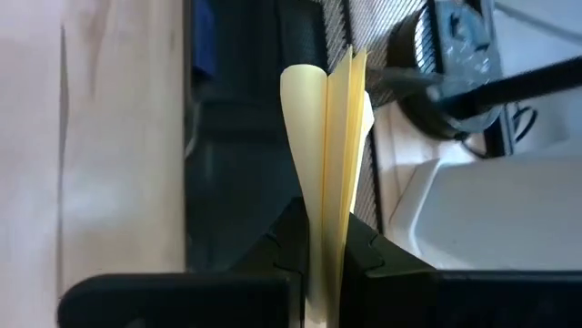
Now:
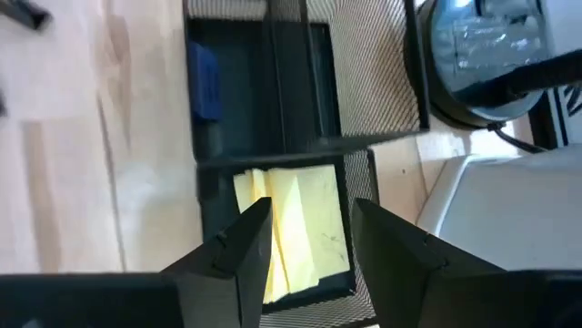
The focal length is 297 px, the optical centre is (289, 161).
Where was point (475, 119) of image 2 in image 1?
[445, 129]
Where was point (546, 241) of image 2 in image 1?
[525, 229]
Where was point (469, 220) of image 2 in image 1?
[444, 217]
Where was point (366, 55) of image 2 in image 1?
[354, 52]
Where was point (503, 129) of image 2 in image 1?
[465, 142]
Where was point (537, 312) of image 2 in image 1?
on the gripper
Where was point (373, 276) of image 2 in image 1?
on the gripper
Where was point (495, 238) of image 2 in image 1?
[472, 231]
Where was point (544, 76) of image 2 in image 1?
[508, 92]
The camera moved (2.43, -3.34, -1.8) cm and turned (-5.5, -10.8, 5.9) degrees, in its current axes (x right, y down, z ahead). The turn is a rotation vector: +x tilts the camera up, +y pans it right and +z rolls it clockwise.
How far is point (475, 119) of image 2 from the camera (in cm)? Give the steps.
Same point in image 1: (445, 129)
Lens distortion: small
Without the rotation = (445, 129) rotated by (5.5, 10.8, -5.9) degrees = (523, 72)
Shift in x = 523 - 475 = 48 px
Pixels from centre = 523 - 289 = 234 px
Depth = (focal length * move right - pixels from centre * move ahead) / shift = (297 * 2.43 - 234 * (-1.8)) / 48 = (721.71 - (-421.2)) / 48 = 1142.91 / 48 = 23.8 cm
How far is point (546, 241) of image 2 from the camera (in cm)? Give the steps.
Same point in image 1: (525, 229)
Lens distortion: small
Without the rotation = (525, 229) rotated by (5.5, 10.8, -5.9) degrees = (635, 178)
Shift in x = 635 - 546 = 89 px
Pixels from centre = 635 - 289 = 346 px
Depth = (focal length * move right - pixels from centre * move ahead) / shift = (297 * 2.43 - 346 * (-1.8)) / 89 = (721.71 - (-622.8)) / 89 = 1344.51 / 89 = 15.1 cm
